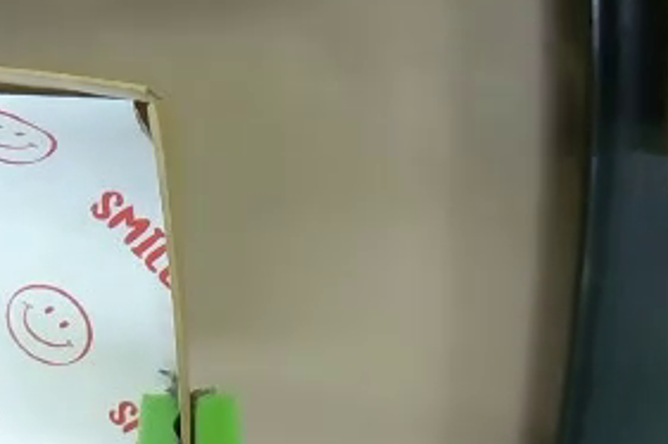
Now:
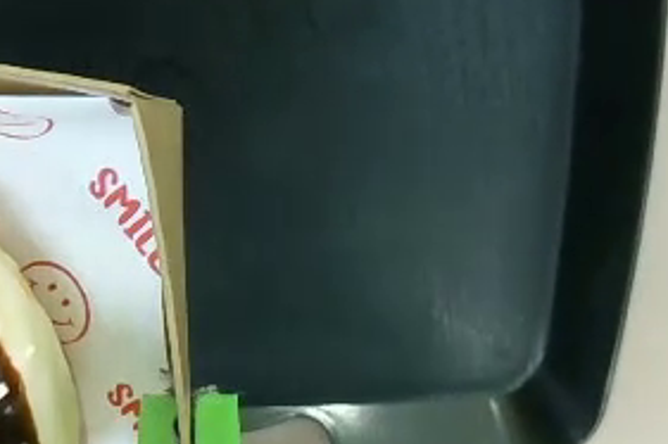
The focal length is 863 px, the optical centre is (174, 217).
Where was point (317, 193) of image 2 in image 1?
out of view
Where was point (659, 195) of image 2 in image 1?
out of view
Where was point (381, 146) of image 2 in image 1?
out of view
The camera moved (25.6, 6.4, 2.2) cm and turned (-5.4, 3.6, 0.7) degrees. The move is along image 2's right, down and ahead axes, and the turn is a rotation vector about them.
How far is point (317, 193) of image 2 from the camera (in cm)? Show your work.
In image 1: out of view, so can't triangulate
Depth by eye: about 28.5 cm
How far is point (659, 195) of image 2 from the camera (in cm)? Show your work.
In image 1: out of view, so can't triangulate
Depth by eye: about 27.7 cm
